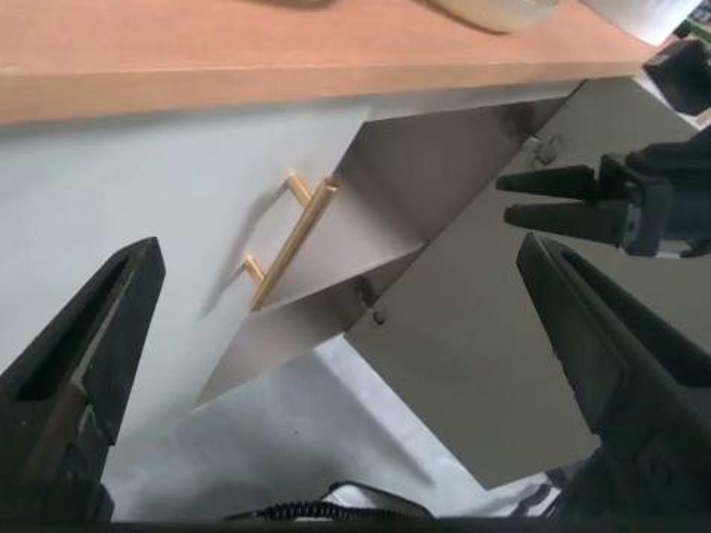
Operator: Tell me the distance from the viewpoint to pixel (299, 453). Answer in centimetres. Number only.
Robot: 91.3
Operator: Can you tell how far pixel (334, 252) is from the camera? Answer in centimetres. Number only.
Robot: 67.7
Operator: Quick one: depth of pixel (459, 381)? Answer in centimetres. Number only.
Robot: 87.0
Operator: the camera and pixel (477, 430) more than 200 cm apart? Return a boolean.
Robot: false
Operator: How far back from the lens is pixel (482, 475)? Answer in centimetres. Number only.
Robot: 92.7
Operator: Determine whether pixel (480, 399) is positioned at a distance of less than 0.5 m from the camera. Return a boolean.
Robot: false
